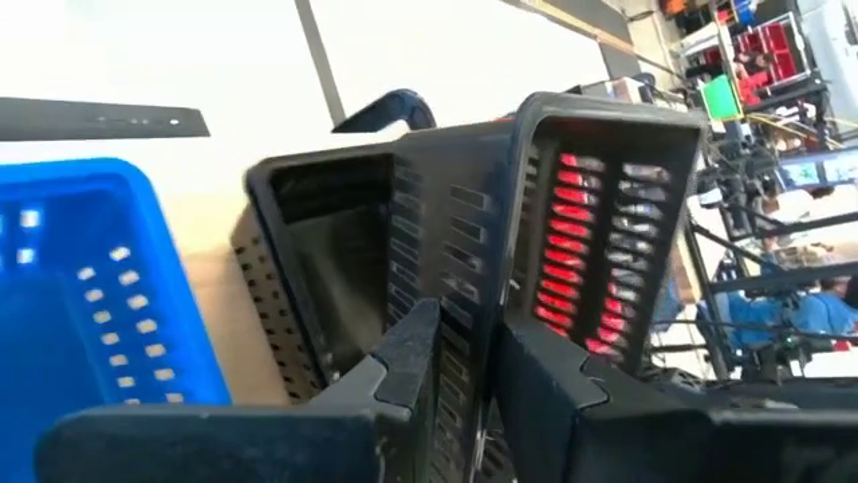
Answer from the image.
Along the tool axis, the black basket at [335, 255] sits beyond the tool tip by 4.2 in.
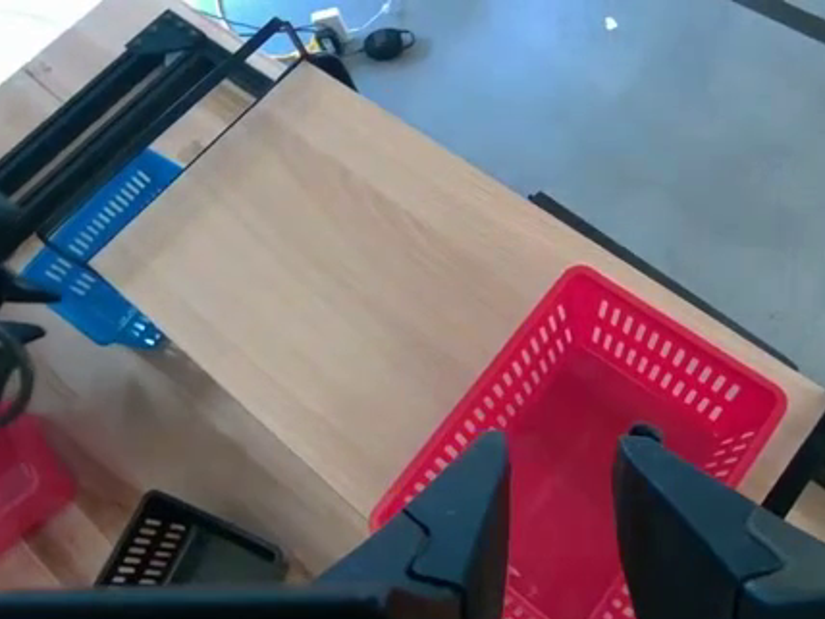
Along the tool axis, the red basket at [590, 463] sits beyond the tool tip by 7.1 in.
